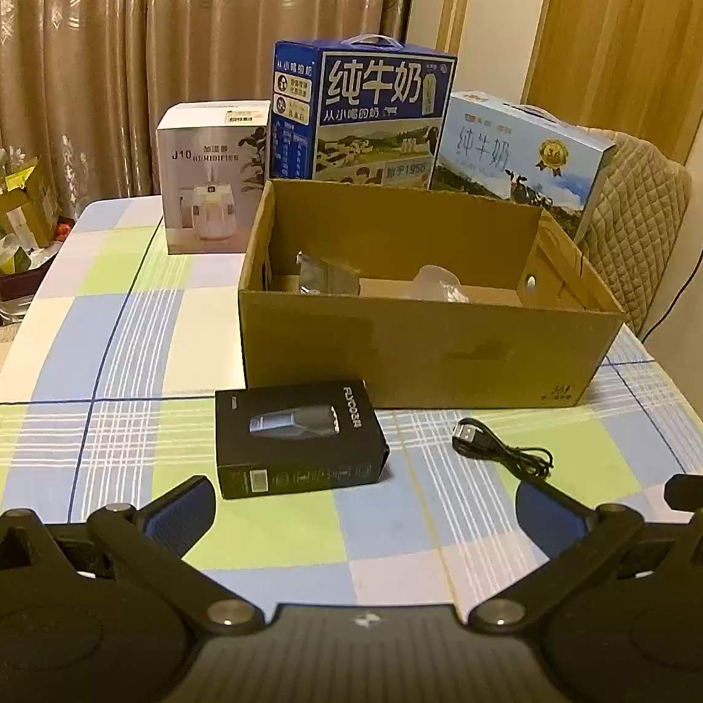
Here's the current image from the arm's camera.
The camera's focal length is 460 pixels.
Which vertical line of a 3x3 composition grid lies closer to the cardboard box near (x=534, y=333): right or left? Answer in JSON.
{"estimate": "right"}
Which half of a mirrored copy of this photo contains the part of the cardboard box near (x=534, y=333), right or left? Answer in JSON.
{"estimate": "left"}
